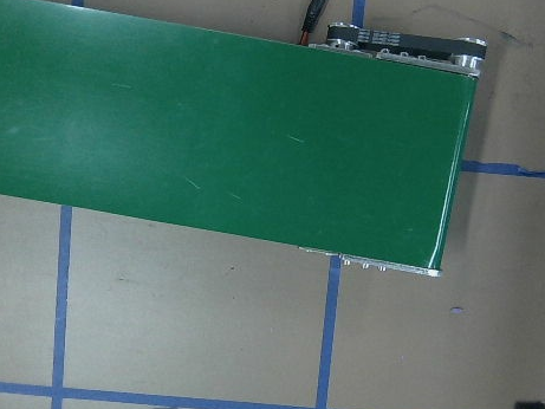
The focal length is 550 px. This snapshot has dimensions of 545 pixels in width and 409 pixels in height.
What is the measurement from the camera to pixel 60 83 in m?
0.428

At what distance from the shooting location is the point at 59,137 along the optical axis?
0.431 metres

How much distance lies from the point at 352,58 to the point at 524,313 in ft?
0.930

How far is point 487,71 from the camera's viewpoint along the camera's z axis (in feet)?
1.549

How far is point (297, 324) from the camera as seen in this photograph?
50.2 cm

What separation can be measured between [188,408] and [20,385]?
0.518ft

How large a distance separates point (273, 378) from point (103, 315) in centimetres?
16.7

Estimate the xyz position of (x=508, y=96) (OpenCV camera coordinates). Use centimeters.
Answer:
(20.9, -9.6, 47.3)

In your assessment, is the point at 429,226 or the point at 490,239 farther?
the point at 490,239

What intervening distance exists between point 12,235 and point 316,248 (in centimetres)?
28.2

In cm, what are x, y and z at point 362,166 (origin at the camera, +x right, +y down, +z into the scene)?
(6.9, -2.9, 41.5)

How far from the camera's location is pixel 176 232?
0.500 m

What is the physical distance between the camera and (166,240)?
0.501 metres

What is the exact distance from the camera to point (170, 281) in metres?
0.504

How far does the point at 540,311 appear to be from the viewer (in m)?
0.489

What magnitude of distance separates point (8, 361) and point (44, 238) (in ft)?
0.399

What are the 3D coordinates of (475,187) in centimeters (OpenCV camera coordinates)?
(18.3, -1.5, 48.2)

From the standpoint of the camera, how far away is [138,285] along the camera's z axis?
0.506m

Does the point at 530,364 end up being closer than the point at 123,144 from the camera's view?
No

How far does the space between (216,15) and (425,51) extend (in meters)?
0.185
